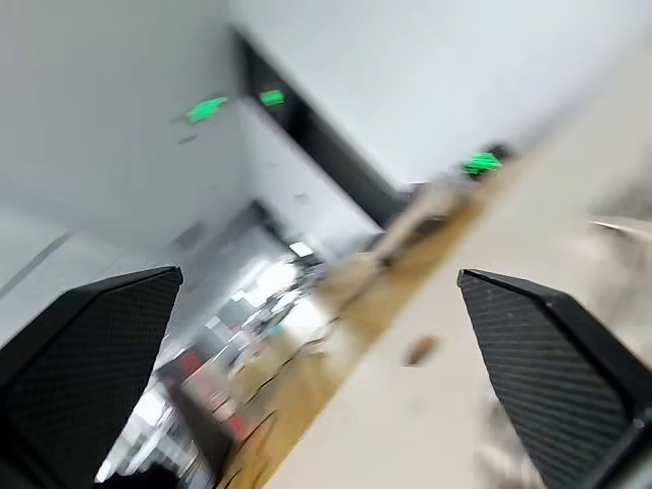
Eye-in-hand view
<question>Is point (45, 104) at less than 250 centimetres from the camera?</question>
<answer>yes</answer>
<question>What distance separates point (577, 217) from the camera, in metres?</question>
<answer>0.304 metres</answer>
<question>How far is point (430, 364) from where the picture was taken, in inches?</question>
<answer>12.4 inches</answer>
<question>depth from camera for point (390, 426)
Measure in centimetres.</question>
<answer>29.0 centimetres</answer>
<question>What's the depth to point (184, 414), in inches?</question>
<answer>23.0 inches</answer>
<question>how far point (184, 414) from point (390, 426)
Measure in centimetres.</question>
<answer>46.2 centimetres</answer>
